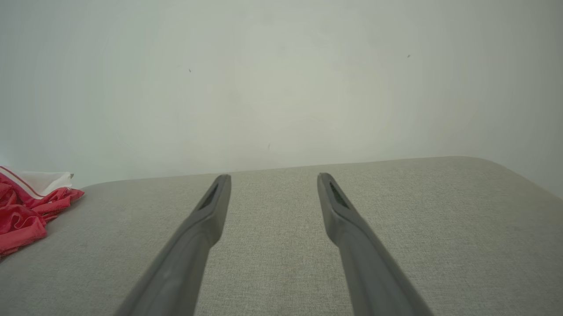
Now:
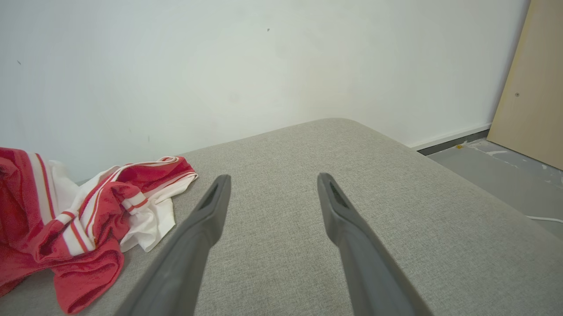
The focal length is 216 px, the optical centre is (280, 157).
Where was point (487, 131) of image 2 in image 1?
out of view
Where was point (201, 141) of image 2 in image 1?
[313, 155]
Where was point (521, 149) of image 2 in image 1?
out of view
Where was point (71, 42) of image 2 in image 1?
[232, 57]
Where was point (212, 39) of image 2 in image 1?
[349, 62]
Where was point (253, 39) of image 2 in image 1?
[390, 63]
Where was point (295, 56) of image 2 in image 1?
[432, 83]
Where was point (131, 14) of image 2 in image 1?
[284, 36]
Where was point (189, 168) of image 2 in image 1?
hidden
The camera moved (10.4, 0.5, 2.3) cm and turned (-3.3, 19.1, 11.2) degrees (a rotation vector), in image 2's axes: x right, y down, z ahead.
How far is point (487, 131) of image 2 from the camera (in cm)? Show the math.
In image 1: out of view, so can't triangulate
Estimated depth: about 97.1 cm
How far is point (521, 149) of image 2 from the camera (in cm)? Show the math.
In image 1: out of view, so can't triangulate
Estimated depth: about 87.0 cm
